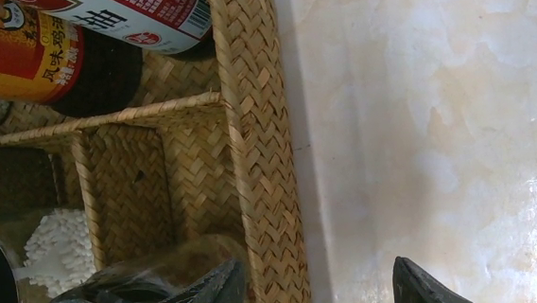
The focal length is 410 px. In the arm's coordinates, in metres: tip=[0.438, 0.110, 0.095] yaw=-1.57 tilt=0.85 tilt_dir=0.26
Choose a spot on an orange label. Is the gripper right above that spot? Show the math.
Orange label: pixel (18, 58)
Spot straight below the gripper: (360, 240)
Gap right in the image ~ -0.131 m
Gap up in the image ~ 0.083 m
Image right, in the arm's axes = (cos(yaw), sin(yaw)) = (cos(-1.57), sin(-1.57)) = (0.001, -1.000)
Image up, in the arm's axes = (-sin(yaw), cos(yaw)) = (1.000, 0.001)
Move = gap right * image right + gap up * image up = -0.131 * (0.001, -1.000) + 0.083 * (1.000, 0.001) = (0.083, 0.131) m
New position = tip + move = (0.438, 0.110) + (0.083, 0.131) = (0.521, 0.241) m
Distance to move = sqrt(0.083**2 + 0.131**2) = 0.155 m
Lined up (within 0.02 m)? 0.155 >= 0.02, so no
